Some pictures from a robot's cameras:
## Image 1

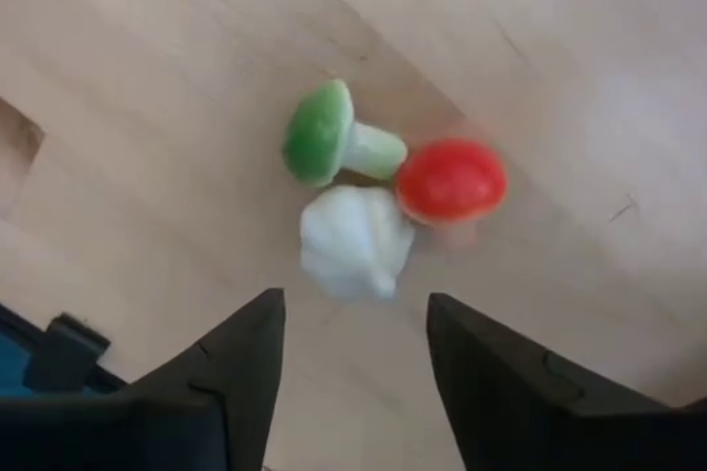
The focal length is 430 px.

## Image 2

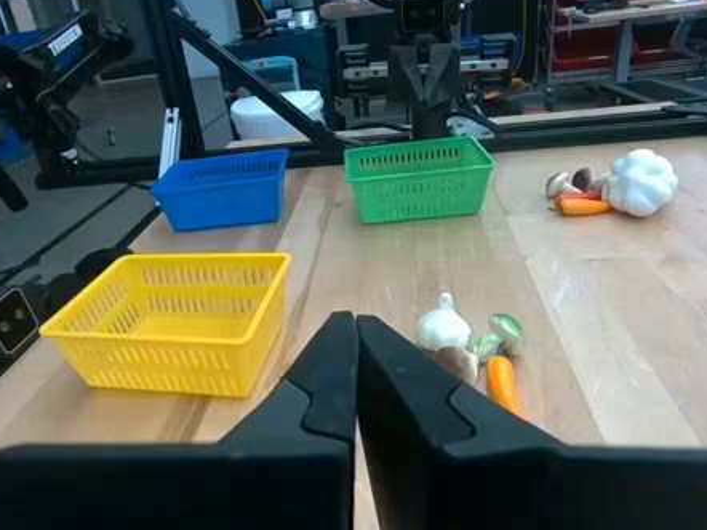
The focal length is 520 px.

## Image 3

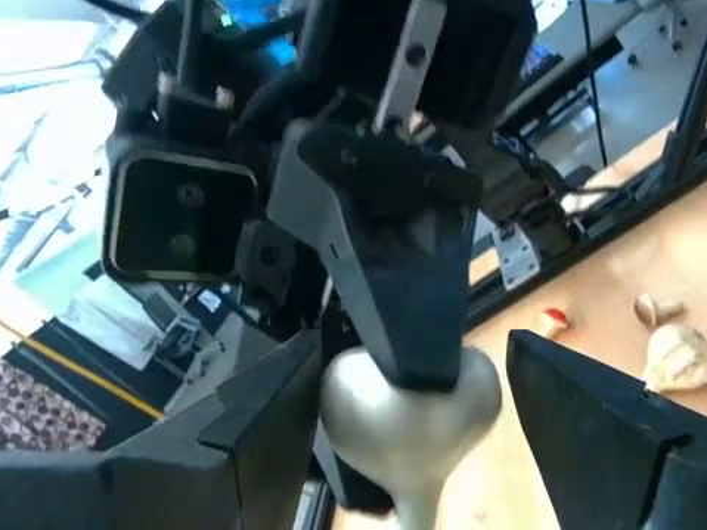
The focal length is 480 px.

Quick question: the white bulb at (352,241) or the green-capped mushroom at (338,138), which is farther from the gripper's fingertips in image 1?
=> green-capped mushroom
